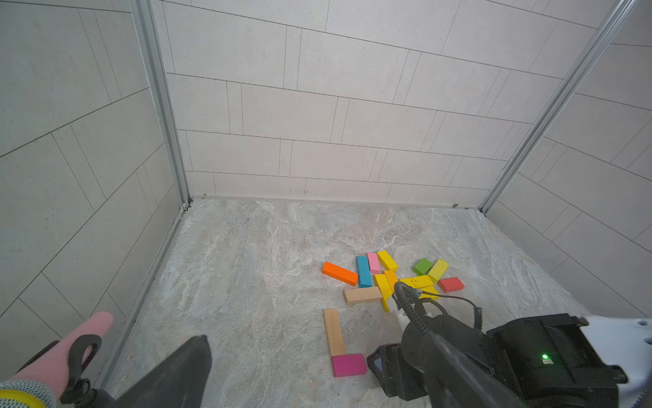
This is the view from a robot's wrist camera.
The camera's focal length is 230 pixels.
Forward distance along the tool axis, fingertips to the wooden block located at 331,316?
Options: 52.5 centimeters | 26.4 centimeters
26.4 centimeters
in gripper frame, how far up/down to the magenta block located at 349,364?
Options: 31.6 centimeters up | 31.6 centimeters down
31.6 centimeters down
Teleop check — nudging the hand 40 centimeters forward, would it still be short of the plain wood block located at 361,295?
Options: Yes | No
No
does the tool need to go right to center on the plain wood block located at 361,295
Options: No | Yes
Yes
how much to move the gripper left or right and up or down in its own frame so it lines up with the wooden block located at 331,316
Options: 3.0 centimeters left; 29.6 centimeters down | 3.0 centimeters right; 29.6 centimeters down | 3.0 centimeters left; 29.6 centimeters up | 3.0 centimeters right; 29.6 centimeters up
3.0 centimeters right; 29.6 centimeters down
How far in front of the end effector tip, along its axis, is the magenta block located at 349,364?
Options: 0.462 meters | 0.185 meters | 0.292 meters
0.185 meters
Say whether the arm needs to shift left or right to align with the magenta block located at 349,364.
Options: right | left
right
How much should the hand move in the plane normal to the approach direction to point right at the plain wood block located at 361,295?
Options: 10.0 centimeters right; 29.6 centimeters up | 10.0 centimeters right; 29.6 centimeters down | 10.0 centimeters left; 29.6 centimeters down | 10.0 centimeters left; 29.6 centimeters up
10.0 centimeters right; 29.6 centimeters down
